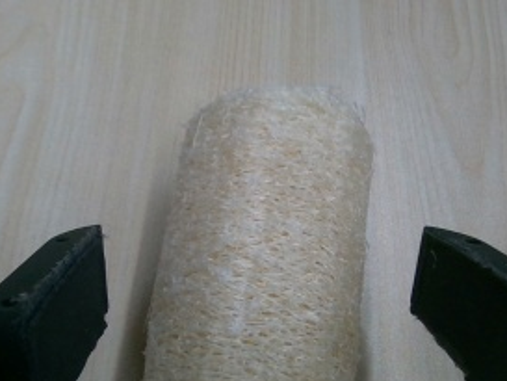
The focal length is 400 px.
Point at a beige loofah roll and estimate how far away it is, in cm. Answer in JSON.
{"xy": [253, 348], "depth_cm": 7.1}
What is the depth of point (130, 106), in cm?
14.4
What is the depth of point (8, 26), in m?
0.154
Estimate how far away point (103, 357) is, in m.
0.115
